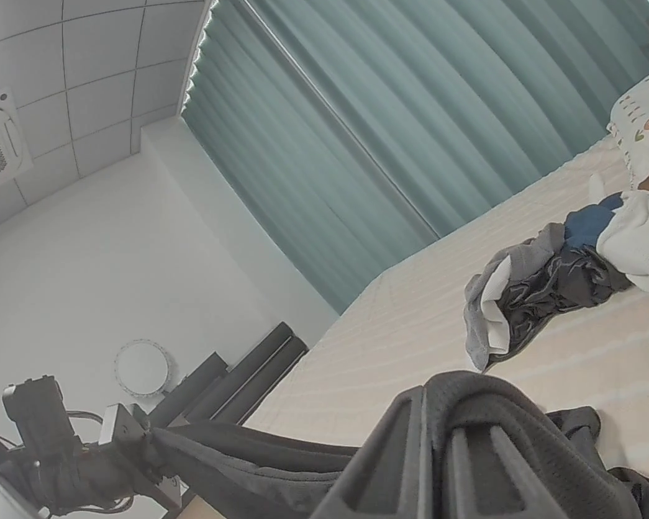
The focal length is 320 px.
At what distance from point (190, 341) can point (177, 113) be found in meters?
2.314

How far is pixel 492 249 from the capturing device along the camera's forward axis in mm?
917

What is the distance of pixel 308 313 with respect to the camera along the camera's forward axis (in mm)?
3279

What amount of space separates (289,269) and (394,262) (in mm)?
1244

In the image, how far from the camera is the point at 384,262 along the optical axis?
2.524 metres

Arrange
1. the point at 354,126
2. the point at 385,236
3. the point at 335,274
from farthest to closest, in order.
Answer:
the point at 335,274 > the point at 385,236 > the point at 354,126

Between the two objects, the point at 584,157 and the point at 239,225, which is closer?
the point at 584,157

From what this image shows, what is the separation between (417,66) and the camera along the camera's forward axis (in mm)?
1486

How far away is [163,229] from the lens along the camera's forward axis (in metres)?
3.261

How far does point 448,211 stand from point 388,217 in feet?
1.536

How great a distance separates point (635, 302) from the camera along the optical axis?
30.3 cm

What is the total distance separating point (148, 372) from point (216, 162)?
2.071m

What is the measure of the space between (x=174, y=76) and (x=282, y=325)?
2.557 m

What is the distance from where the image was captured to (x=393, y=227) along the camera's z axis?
224.8cm

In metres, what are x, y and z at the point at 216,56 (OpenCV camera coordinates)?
(-1.024, -1.672, 2.502)

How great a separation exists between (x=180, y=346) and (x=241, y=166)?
1.732 meters

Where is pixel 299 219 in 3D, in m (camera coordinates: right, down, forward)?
(-0.231, -0.349, 2.917)

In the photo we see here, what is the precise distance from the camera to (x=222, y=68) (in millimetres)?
2532

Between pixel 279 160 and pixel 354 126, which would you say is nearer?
pixel 354 126

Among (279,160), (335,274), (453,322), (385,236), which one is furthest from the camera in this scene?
(335,274)

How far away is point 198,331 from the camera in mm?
3081

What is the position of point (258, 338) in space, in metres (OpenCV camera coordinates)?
(-0.665, 0.769, 3.244)

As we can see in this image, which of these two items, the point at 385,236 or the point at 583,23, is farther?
the point at 385,236
